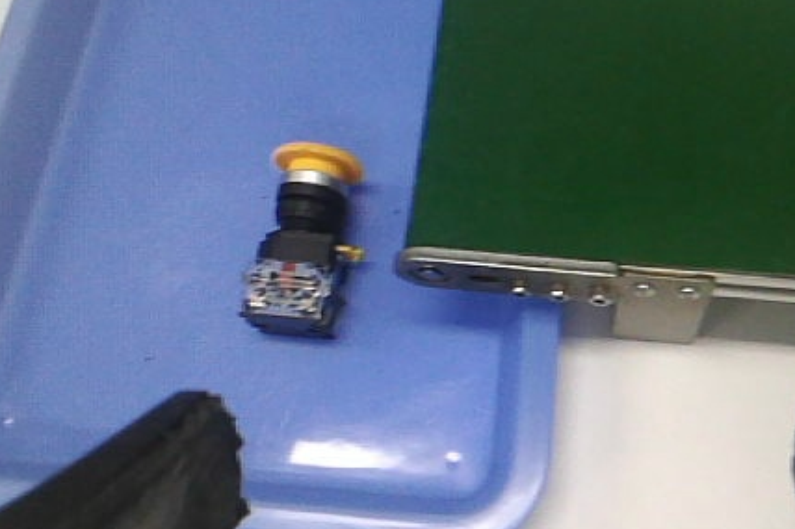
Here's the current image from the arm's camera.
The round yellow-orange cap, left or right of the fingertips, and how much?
Left: 3.4 in
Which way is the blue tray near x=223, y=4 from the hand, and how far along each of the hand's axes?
Left: 5.4 in, then up: 0.8 in, then forward: 14.3 in
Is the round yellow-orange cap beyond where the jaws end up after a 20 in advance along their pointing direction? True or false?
False
